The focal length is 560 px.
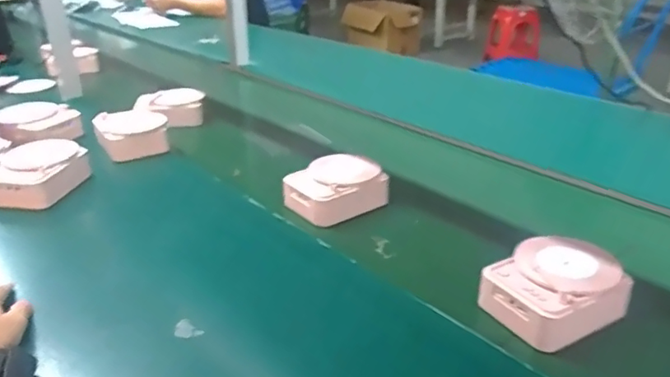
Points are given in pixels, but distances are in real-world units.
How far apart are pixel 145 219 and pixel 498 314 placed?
475 mm

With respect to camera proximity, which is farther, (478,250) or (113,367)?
(478,250)

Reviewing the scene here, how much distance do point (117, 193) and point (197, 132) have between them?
0.675 ft

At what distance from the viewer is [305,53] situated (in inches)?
66.86

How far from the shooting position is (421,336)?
0.545m

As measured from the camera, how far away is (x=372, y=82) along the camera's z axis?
66.32 inches

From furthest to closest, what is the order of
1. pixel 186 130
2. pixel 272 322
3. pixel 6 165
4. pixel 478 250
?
pixel 186 130, pixel 6 165, pixel 478 250, pixel 272 322

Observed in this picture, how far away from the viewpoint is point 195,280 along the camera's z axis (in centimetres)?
61.7

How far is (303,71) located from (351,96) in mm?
168

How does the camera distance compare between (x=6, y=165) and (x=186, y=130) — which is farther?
(x=186, y=130)

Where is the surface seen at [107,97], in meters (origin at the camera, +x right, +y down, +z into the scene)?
(-0.617, -0.247, 1.515)

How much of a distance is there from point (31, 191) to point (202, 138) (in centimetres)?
30.3

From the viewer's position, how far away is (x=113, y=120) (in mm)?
992

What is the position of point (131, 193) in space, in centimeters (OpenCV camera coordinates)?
(-31.0, 0.8, 84.9)

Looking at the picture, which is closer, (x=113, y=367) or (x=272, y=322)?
(x=113, y=367)

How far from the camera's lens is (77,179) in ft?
2.751

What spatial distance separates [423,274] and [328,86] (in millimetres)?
1138

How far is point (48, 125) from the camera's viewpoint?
38.99 inches

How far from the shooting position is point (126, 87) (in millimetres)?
1639

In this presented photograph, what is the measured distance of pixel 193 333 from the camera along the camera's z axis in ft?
1.809

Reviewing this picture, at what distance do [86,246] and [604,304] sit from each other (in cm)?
61.8

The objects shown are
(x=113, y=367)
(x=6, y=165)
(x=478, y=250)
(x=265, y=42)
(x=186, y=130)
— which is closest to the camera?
(x=113, y=367)

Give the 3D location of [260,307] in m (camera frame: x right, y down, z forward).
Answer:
(-0.077, 0.123, 0.579)
